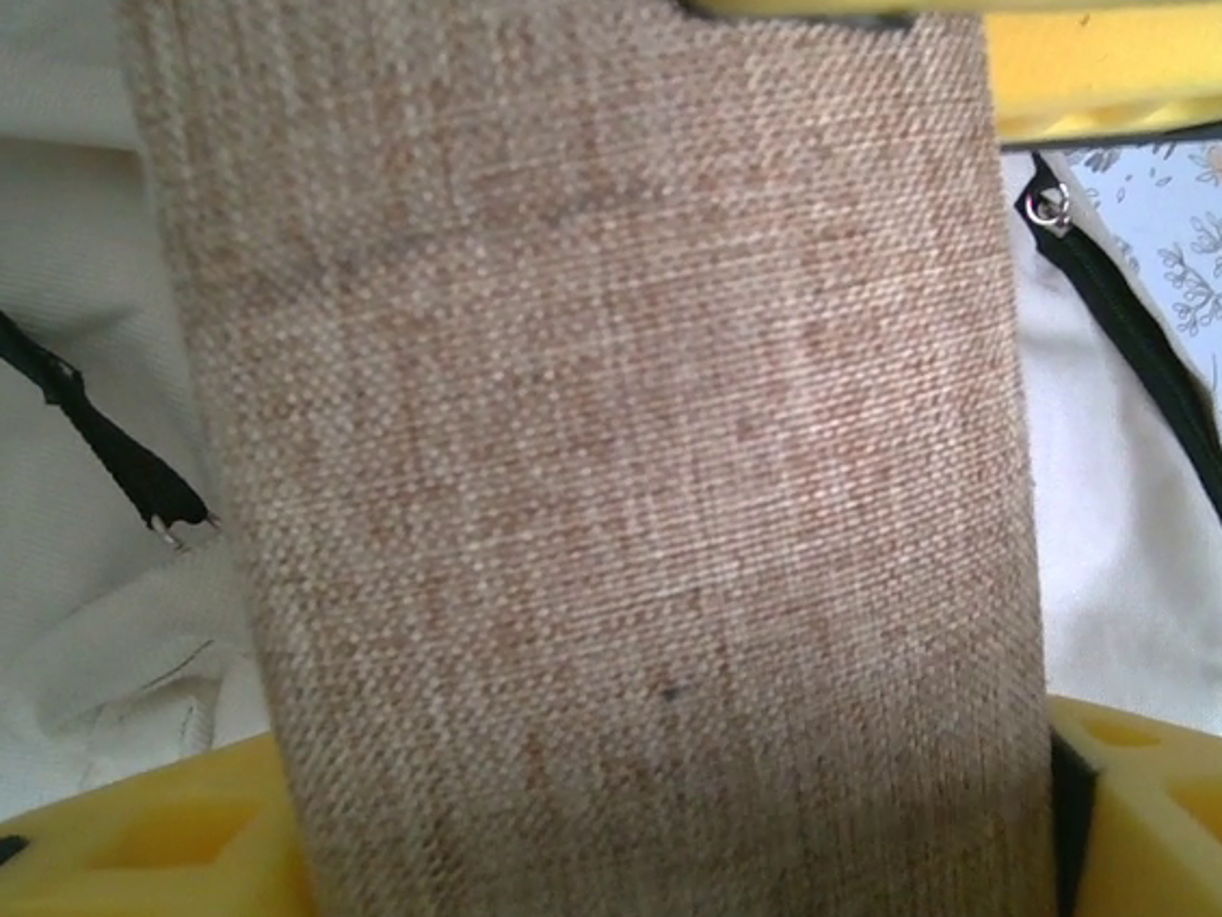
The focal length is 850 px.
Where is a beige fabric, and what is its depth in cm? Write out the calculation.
Position in the image: (598, 301)
Edges: (216, 453), (1014, 390)
Apparent span = √((1014 − 216)² + (453 − 390)²) = 800 px
Physical span ≈ 5.5 cm
Depth = focal length × physical span ÷ apparent span = 850 × 5.5 ÷ 800 = 5.8 cm
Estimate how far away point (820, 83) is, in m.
0.056
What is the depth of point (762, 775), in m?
0.062
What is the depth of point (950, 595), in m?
0.064
